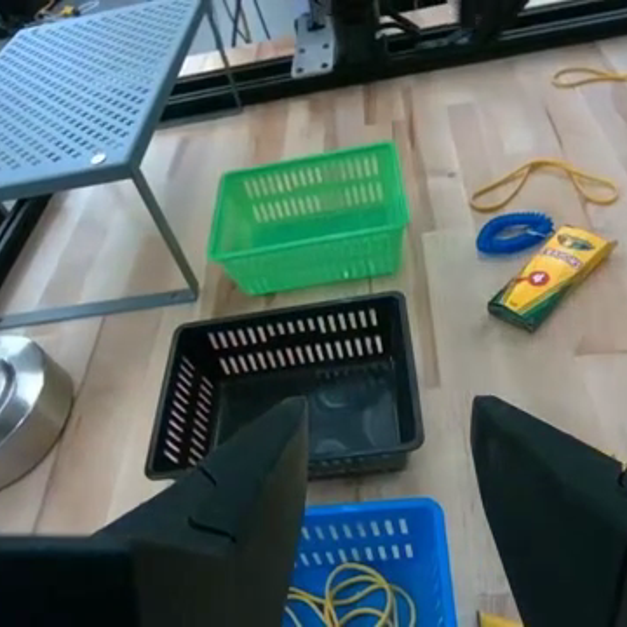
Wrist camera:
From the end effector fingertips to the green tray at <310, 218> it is 41.3 centimeters.
